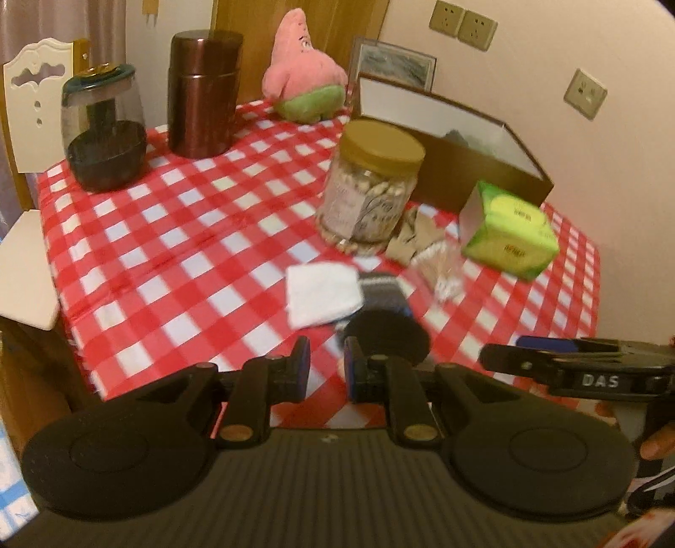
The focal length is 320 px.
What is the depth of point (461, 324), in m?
0.346
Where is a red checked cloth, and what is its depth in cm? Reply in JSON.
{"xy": [167, 269], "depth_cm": 30.5}
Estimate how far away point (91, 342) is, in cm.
22.8
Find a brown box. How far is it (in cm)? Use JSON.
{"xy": [453, 166], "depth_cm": 41.5}
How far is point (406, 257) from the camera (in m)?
0.376
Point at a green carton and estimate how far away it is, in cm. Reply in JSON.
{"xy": [505, 232], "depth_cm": 36.5}
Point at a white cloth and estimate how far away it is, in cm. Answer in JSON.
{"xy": [322, 291], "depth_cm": 31.6}
